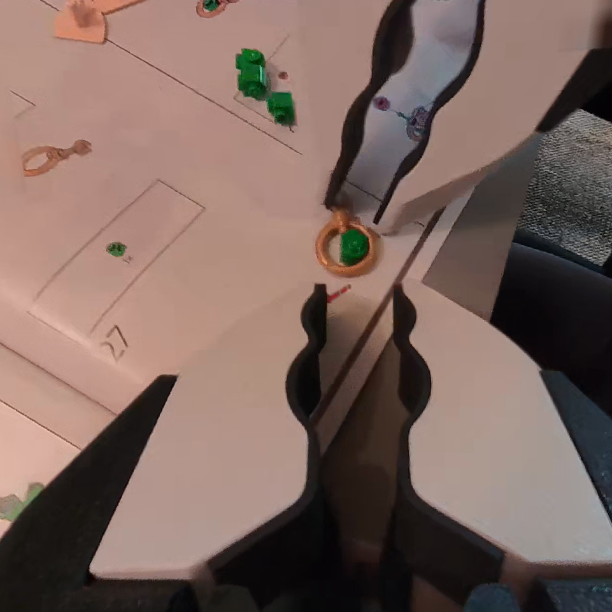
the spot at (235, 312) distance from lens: 15.3 cm.
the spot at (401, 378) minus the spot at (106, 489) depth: 3.0 cm.
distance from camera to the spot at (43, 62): 17.9 cm.
